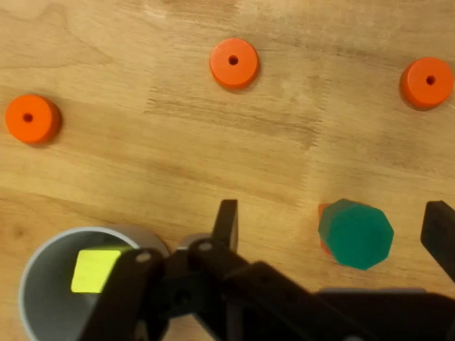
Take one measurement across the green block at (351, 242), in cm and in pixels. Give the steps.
Physical span ≈ 3.8 cm
Edge pixels: (345, 265), (362, 203)
Span in pixels = √((362 − 345)² + (265 − 203)²) = 64 px
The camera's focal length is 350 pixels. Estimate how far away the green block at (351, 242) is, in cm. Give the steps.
Depth = focal length × physical span ÷ span in pixels = 350 × 3.8 ÷ 64 = 20.8 cm
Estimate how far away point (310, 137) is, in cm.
26.9
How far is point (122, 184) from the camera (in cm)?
26.8
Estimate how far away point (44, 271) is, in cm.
22.1
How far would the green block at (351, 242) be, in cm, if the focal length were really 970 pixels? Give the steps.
Depth = focal length × physical span ÷ span in pixels = 970 × 3.8 ÷ 64 = 57.6 cm
